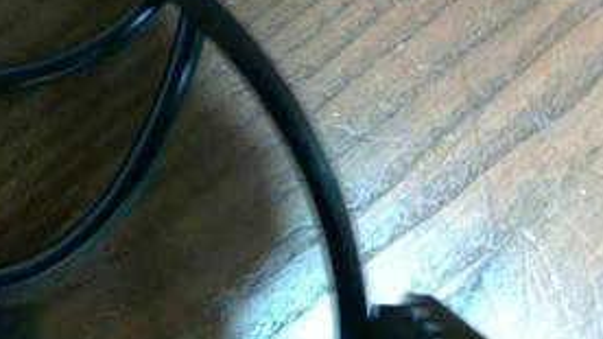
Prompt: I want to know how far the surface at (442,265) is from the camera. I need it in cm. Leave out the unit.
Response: 13.1

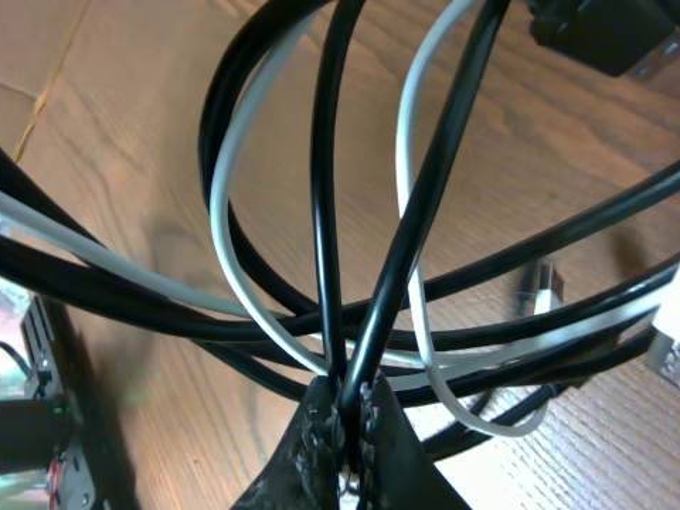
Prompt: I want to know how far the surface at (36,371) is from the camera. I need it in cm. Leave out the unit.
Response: 48.3

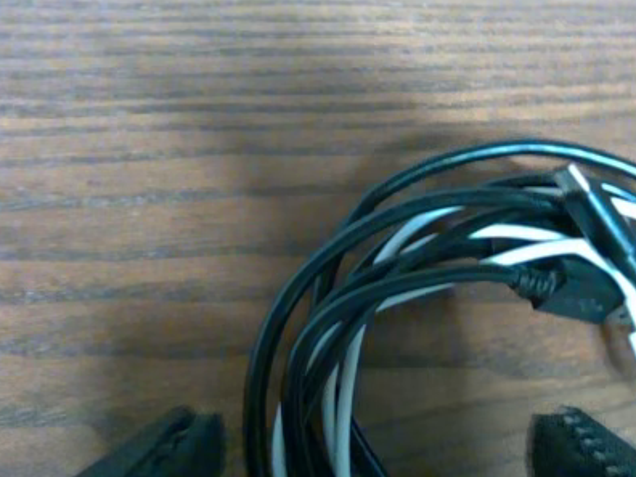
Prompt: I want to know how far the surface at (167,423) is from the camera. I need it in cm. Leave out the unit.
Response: 8.7

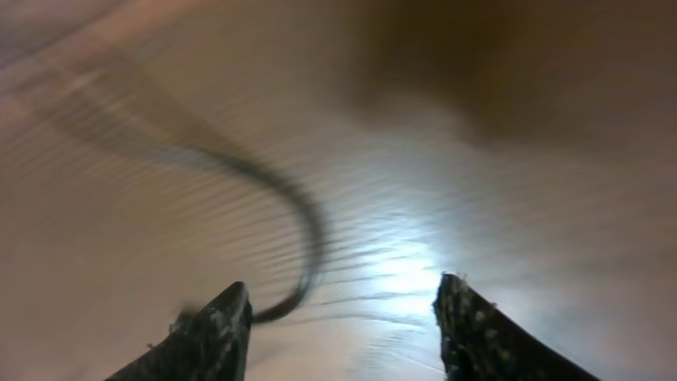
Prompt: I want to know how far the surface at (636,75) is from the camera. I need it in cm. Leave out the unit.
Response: 11.5

